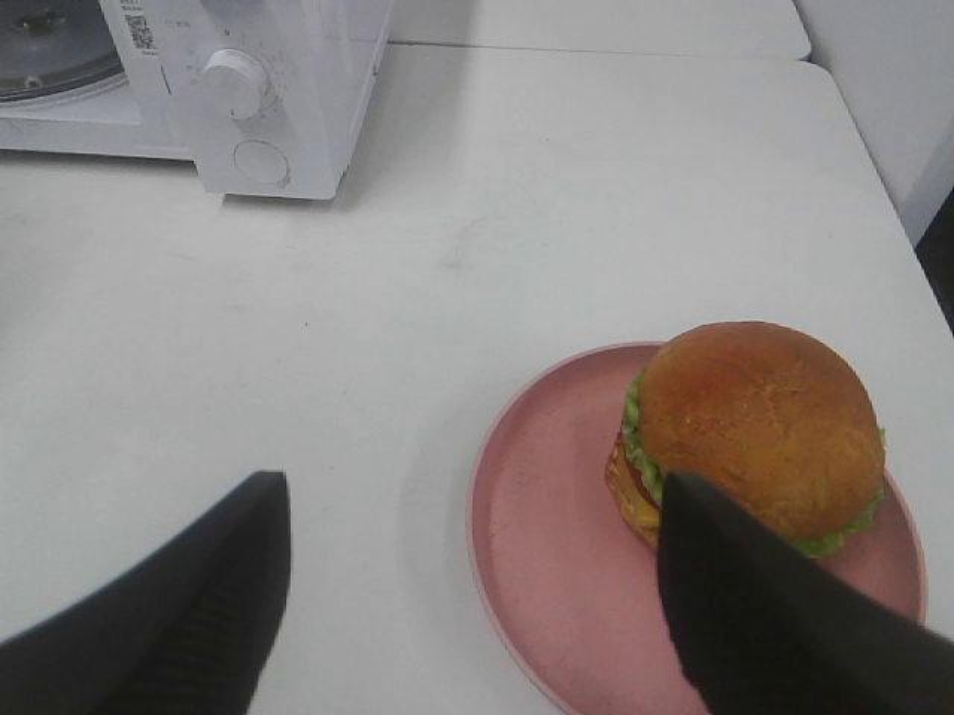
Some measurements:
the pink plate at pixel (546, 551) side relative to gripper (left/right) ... Right
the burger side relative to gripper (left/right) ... Right
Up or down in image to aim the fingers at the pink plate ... Down
